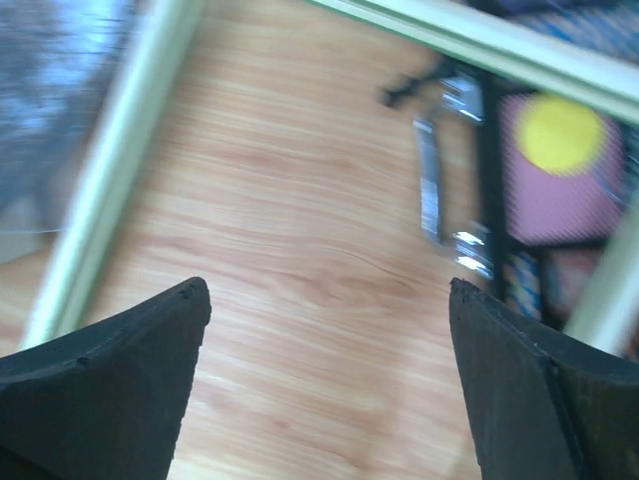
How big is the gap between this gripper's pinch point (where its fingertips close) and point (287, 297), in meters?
0.164

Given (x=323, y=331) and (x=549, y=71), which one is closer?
(x=549, y=71)

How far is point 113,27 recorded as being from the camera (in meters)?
0.319

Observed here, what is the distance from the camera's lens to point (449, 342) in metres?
0.292

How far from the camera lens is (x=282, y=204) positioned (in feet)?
1.021

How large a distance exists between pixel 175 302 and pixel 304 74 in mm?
233

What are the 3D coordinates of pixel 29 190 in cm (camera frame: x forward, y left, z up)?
(32.0, 21.0, 3.6)

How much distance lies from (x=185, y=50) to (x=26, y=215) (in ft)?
0.545

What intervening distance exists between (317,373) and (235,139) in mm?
179

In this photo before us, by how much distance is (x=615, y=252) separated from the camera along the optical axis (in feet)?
0.785

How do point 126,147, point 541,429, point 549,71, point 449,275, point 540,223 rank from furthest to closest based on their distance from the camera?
1. point 126,147
2. point 449,275
3. point 540,223
4. point 549,71
5. point 541,429

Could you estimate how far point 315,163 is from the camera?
12.11 inches

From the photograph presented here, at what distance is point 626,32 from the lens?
0.777 feet

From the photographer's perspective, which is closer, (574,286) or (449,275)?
(574,286)

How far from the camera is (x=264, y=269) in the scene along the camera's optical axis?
313 mm

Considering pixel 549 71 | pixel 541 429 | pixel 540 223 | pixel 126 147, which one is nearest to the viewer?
pixel 541 429

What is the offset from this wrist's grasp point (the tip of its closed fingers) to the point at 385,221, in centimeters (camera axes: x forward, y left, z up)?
(15.0, -4.5, 3.0)

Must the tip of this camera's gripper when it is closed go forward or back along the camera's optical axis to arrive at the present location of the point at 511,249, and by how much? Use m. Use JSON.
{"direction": "forward", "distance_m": 0.106}

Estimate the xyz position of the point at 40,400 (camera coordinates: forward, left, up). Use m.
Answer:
(0.070, 0.044, -0.025)

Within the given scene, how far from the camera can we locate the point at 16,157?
0.325 m

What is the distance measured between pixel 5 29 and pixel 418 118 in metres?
0.321

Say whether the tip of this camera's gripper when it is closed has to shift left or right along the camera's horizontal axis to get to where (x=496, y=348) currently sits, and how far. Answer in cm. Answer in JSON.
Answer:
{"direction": "right", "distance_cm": 4.0}

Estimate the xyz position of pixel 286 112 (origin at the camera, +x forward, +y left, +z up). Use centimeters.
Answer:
(31.1, 2.4, 9.2)

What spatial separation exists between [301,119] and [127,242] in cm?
16.0

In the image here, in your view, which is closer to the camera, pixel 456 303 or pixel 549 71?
pixel 456 303

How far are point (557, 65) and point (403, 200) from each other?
0.122 metres

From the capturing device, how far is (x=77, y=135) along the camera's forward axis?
1.041 feet
